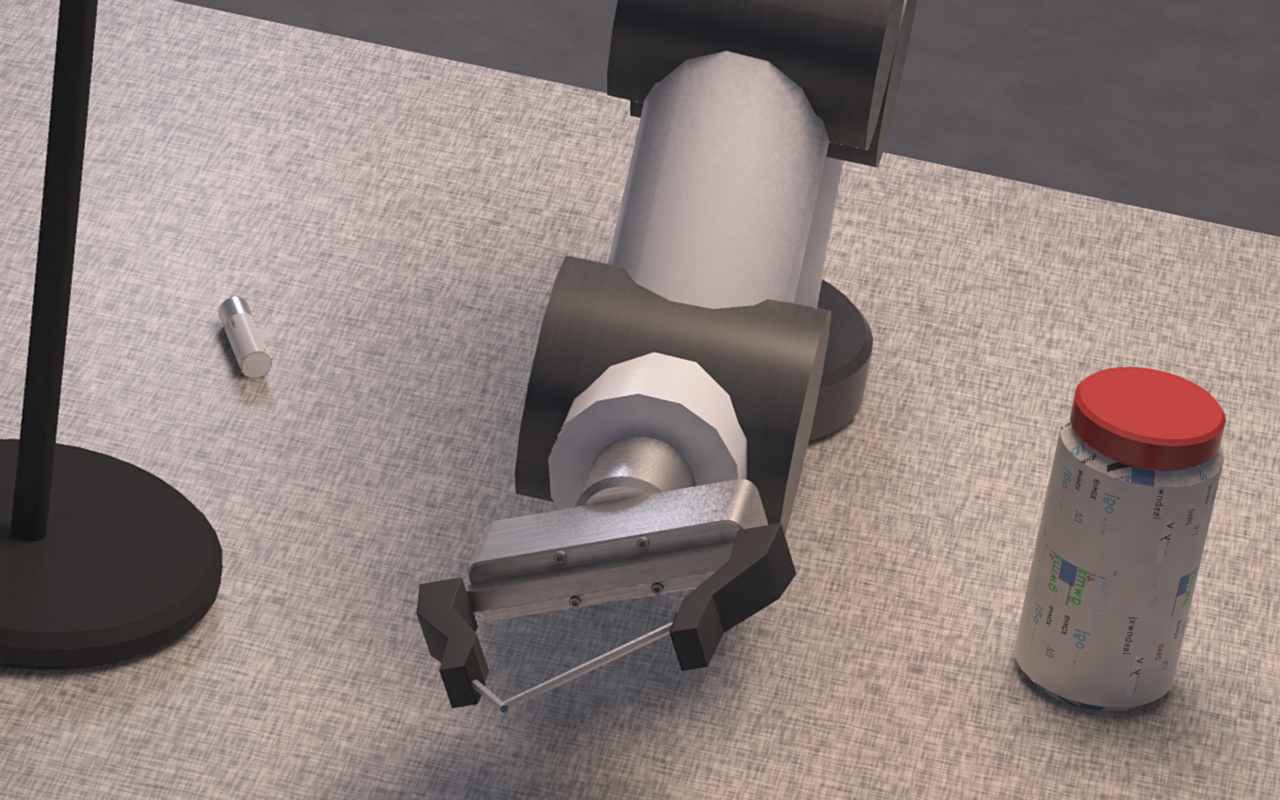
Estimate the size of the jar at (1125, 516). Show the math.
Real size ≈ 14.4 cm
Edge pixels: (1083, 707), (1158, 370)
Size in the image = sqrt((1158 - 1083)^2 + (707 - 370)^2) = 345 px
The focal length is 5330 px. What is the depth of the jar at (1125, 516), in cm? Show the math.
Depth = focal length * real size / size in the image = 5330 * 14.4 / 345 = 222.5 cm
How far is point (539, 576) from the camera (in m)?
2.078
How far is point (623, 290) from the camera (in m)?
2.174
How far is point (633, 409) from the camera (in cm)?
212.7
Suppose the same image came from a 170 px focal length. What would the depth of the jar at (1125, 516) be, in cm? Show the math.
Depth = focal length * real size / size in the image = 170 * 14.4 / 345 = 7.1 cm
